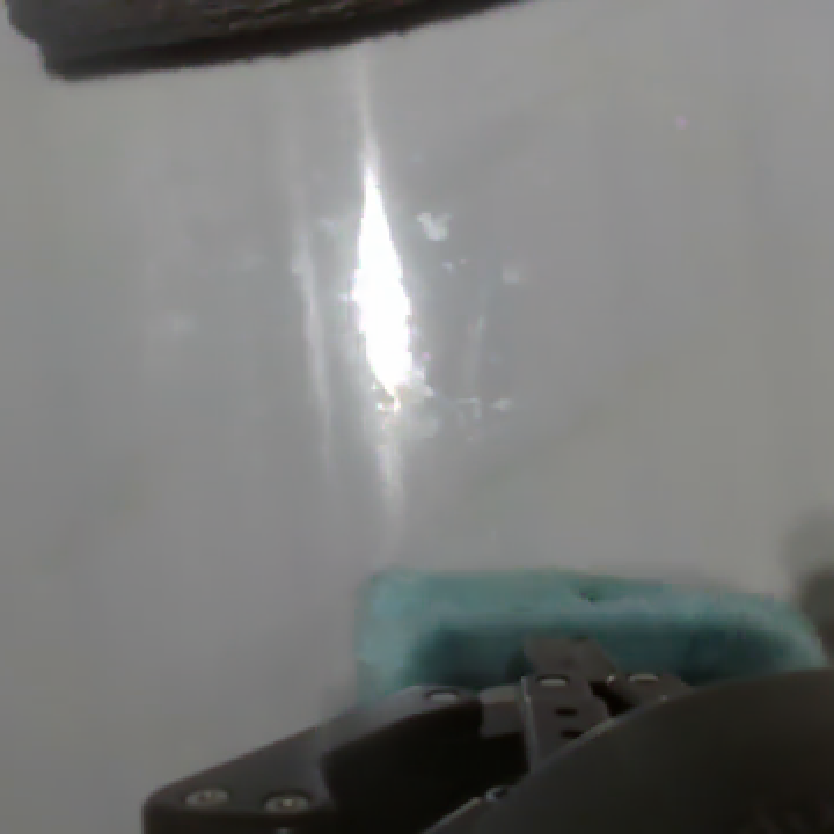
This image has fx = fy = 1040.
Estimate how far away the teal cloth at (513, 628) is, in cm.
31.3
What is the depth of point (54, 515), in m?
0.334
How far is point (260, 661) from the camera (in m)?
0.331
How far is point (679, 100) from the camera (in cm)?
33.3
